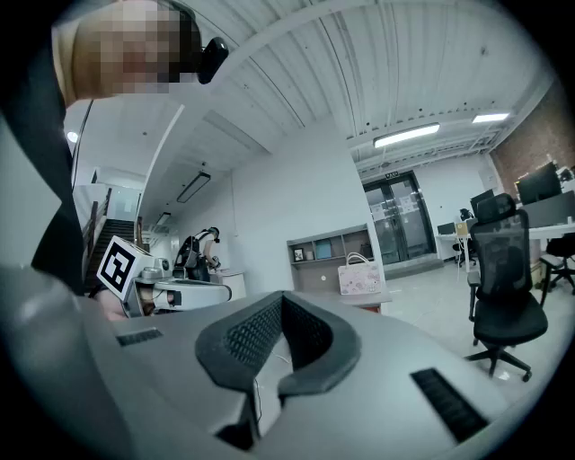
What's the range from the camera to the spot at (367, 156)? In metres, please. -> Around 2.468m.
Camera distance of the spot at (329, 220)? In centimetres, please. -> Around 145.9cm.
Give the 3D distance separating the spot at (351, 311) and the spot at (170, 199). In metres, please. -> Around 4.107m.
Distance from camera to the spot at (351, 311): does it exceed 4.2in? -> No.
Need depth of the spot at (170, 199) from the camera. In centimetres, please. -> Around 276.2cm.
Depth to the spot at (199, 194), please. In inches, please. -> Around 117.4in.
